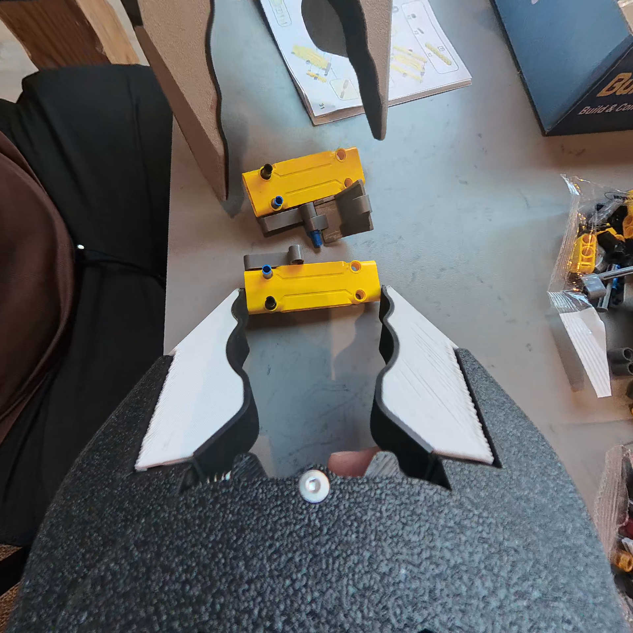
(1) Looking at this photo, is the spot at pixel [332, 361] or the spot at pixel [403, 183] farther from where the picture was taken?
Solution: spot at pixel [403, 183]
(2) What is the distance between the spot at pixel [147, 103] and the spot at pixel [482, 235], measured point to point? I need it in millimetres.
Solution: 374
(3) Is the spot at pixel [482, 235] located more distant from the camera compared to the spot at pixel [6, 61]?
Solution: No.
